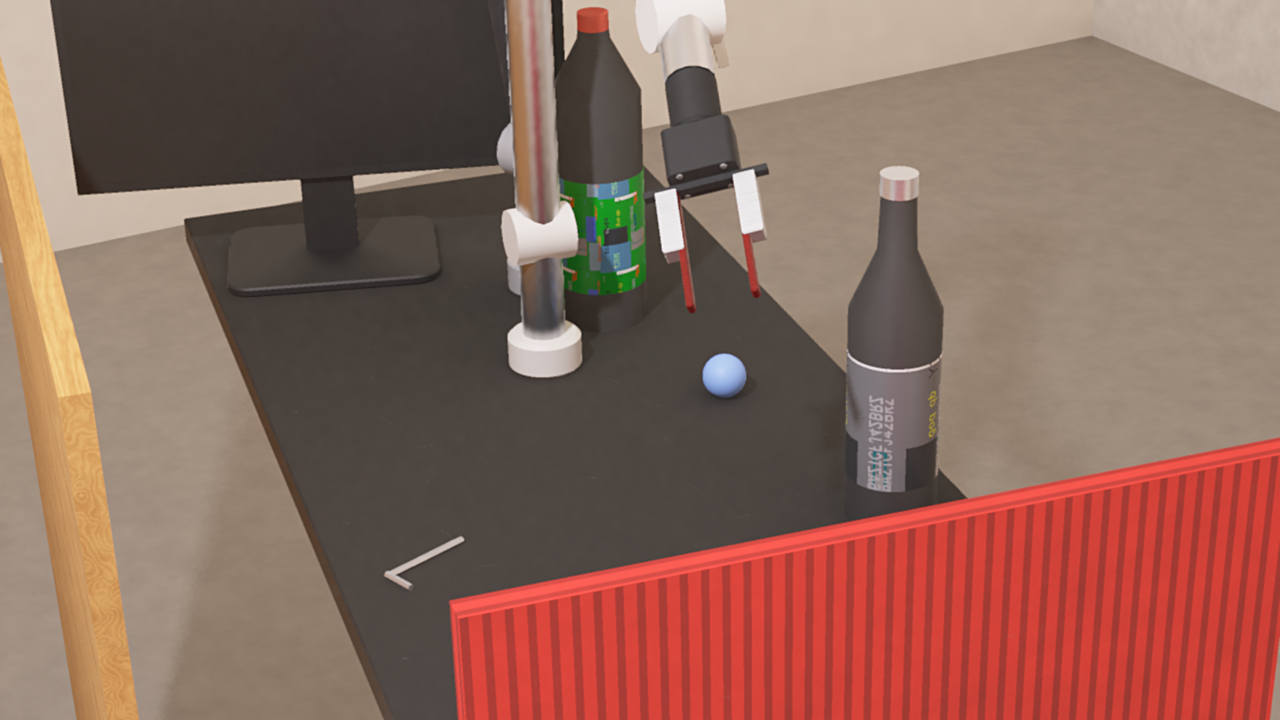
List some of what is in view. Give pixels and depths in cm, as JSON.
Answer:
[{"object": "hex key", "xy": [418, 561], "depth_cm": 180.9}, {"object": "bottle", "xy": [893, 366], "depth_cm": 177.0}]

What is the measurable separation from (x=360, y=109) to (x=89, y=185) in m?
0.288

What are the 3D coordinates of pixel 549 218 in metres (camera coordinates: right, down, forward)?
(-0.083, -0.129, 2.055)

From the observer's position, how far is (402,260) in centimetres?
234.8

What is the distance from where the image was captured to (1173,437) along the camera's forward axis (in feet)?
13.000

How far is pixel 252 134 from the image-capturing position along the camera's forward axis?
7.562ft

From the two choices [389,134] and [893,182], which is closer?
[893,182]

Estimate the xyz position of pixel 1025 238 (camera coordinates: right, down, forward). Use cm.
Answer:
(82.1, -25.9, 478.5)

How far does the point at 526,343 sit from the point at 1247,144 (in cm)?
354.2

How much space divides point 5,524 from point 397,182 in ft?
5.344

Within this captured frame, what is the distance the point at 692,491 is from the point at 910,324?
26.6cm

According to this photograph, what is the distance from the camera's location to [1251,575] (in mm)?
1446

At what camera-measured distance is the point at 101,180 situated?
2304 mm

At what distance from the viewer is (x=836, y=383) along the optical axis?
2.087 m

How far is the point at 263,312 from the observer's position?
7.423ft

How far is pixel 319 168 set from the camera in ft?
7.648

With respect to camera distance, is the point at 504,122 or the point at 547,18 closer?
the point at 547,18
